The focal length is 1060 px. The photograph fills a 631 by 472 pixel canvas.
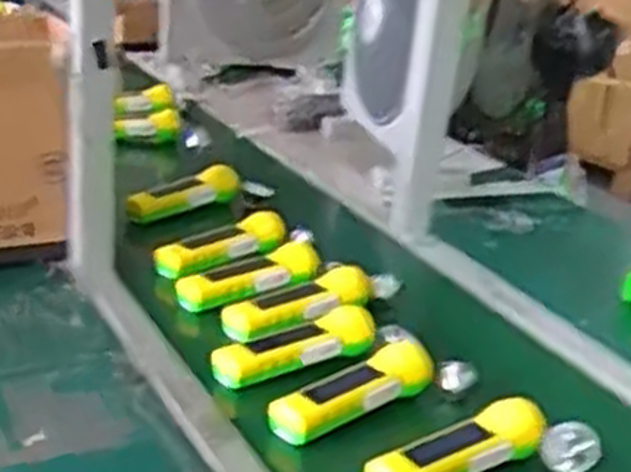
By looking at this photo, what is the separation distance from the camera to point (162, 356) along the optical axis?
1006mm

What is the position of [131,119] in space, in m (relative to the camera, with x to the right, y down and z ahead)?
(-0.300, -0.189, 1.722)

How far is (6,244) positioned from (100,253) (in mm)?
107

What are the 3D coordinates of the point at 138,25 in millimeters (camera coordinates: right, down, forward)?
(-381, -451, 2291)

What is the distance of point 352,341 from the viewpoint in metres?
1.082

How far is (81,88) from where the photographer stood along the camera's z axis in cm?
111.7

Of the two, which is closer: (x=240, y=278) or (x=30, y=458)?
(x=30, y=458)

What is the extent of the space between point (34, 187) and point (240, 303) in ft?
0.881

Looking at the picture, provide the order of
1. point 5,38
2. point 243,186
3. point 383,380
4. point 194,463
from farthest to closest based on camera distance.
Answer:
point 243,186 > point 5,38 > point 383,380 > point 194,463

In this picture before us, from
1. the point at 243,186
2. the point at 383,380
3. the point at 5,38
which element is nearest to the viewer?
the point at 383,380

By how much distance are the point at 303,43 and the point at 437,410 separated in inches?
49.55

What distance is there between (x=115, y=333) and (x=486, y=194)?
743 millimetres

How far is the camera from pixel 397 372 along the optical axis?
0.989 metres

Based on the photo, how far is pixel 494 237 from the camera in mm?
1401

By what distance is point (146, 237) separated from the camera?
1.414 m

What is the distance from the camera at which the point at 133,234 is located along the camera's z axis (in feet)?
4.623

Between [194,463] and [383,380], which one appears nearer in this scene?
[194,463]

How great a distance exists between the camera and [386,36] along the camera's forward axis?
165.6 cm

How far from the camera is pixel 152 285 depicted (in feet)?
4.235

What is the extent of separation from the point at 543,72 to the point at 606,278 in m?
0.595

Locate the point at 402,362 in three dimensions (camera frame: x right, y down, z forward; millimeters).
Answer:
(82, 121, 1009)

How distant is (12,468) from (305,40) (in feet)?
4.657

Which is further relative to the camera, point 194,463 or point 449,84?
point 449,84
